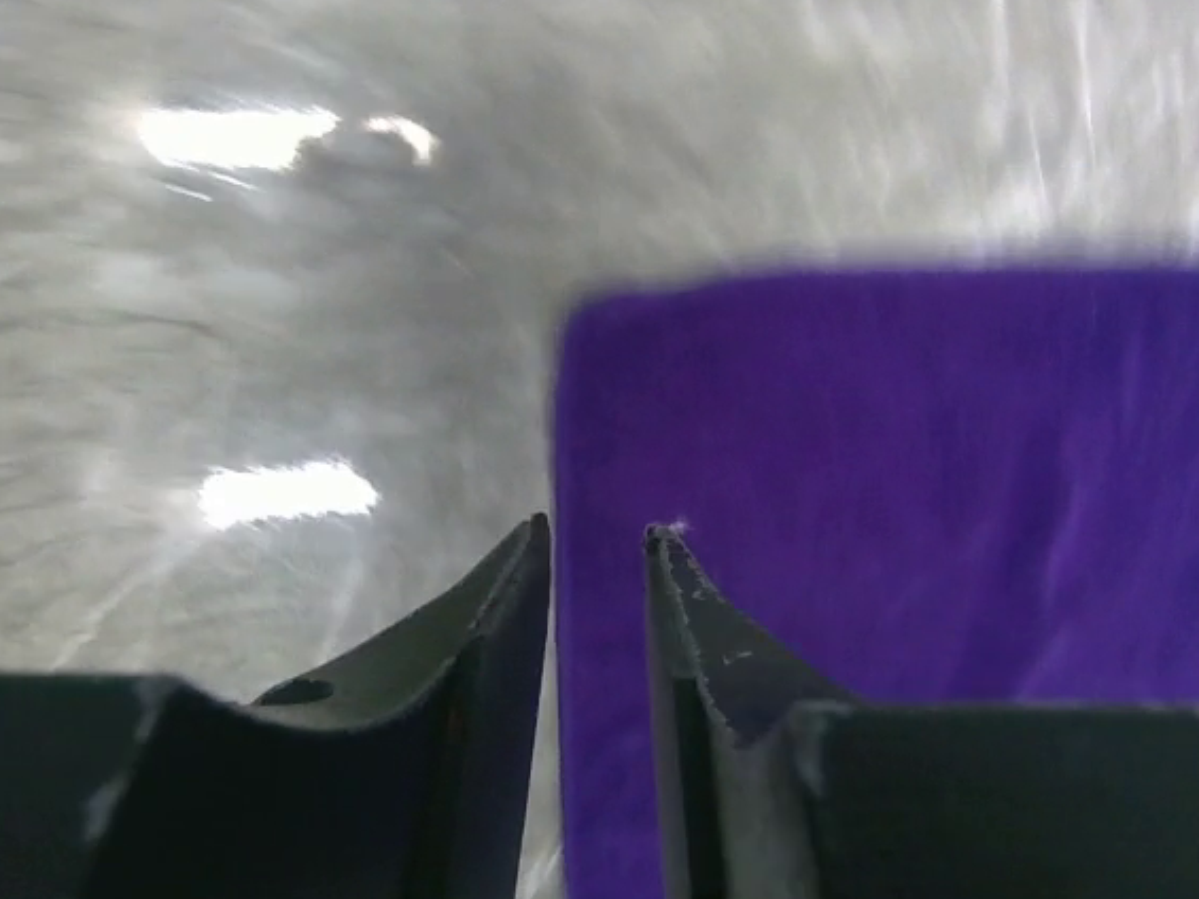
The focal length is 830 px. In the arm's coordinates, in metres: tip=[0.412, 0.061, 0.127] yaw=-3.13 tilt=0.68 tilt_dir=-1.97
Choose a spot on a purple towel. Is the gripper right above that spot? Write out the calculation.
Purple towel: at (979, 486)
Going straight down, the gripper lands at: (499, 404)
Error right in the image ≈ 0.184 m
Error up in the image ≈ -0.042 m
Image right, in the arm's axes = (cos(yaw), sin(yaw)) = (cos(-3.13), sin(-3.13)) = (-1.000, -0.012)
Image up, in the arm's axes = (-sin(yaw), cos(yaw)) = (0.012, -1.000)
Move = error right × image right + error up × image up = 0.184 × (-1.000, -0.012) + (-0.042) × (0.012, -1.000) = (-0.185, 0.040) m
Target = tip + move = (0.412, 0.061) + (-0.185, 0.040) = (0.227, 0.101) m
Length of the move = √((-0.185)² + 0.040²) = 0.189 m
Lined up (within 0.02 m)? 0.189 ≥ 0.02, so no
